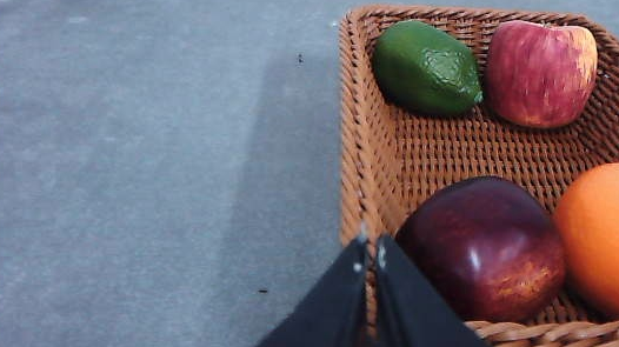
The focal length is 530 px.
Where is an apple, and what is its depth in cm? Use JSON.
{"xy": [540, 77], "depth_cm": 33.0}
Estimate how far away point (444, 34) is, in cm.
36.6
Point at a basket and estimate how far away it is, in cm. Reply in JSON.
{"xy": [401, 154], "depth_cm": 33.5}
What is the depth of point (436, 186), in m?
0.311
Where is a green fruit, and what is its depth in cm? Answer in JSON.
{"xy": [425, 68], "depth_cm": 34.8}
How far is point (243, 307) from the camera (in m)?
0.248
